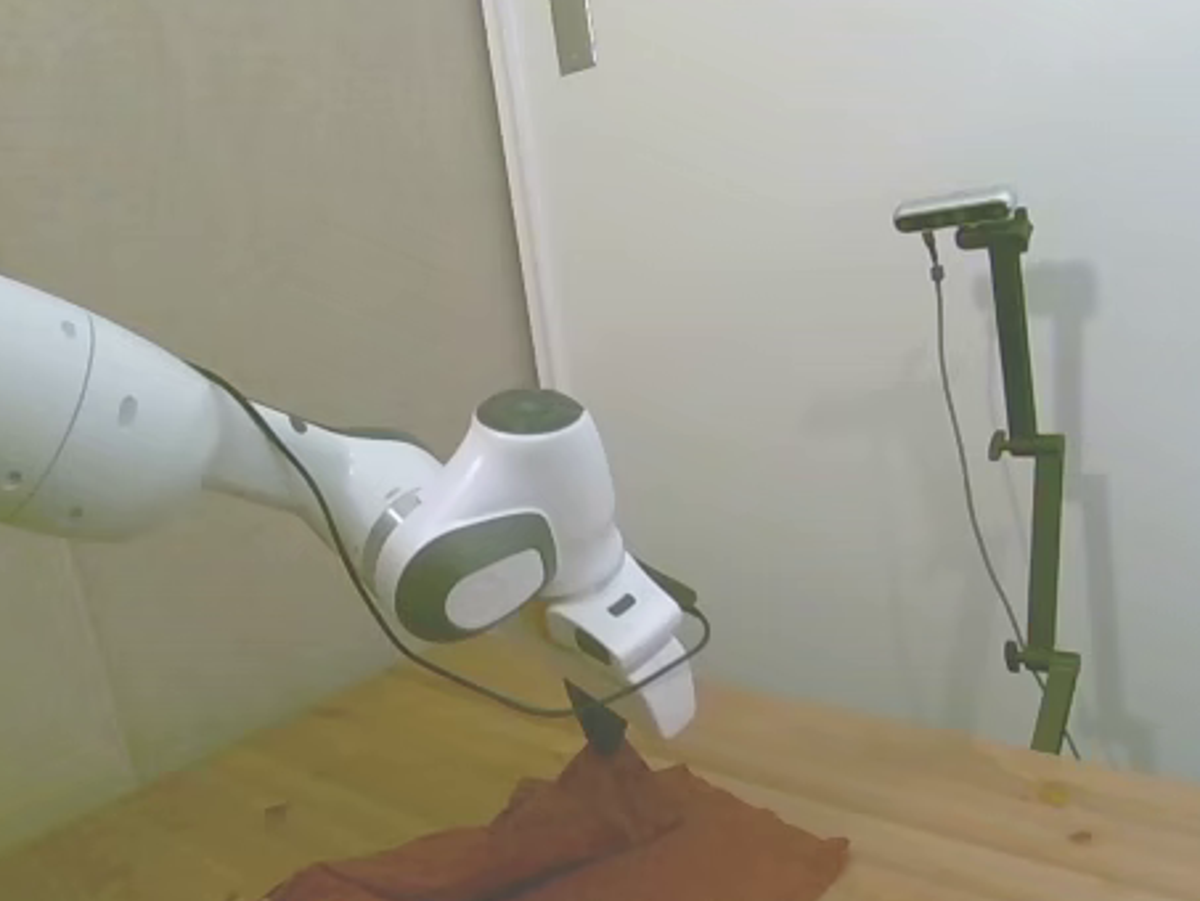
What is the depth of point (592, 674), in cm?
78.1
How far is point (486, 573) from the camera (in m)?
0.639
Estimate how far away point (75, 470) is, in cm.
46.4
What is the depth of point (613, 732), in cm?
85.1
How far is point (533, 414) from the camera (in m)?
0.655
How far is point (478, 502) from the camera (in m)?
0.642
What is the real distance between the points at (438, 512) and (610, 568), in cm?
14.0
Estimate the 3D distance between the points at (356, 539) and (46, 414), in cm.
24.0
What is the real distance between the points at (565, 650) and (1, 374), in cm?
44.6
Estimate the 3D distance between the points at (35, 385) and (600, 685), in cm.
44.6
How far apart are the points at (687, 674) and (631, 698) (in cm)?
4.5
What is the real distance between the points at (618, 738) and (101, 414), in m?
0.513
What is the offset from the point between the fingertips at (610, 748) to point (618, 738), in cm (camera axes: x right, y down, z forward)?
0.7, -1.2, -1.7
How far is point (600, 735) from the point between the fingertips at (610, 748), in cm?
3.5
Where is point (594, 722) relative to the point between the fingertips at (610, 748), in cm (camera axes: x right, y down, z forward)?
-1.2, -2.9, -3.6
